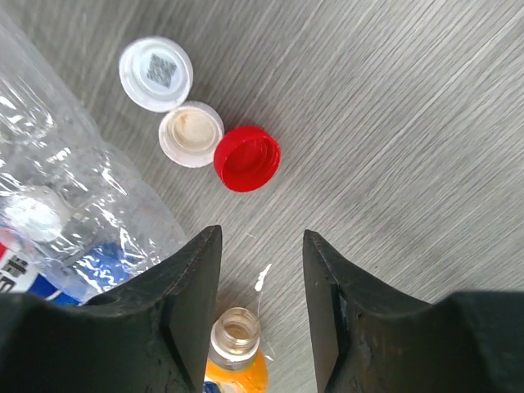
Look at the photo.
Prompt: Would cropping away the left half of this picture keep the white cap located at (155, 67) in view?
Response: No.

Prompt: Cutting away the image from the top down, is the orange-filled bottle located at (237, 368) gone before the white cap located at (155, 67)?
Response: No.

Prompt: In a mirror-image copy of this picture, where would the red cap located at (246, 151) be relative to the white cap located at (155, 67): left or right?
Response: Left.

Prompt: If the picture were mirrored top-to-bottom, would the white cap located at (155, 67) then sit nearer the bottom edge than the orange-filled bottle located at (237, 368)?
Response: Yes.

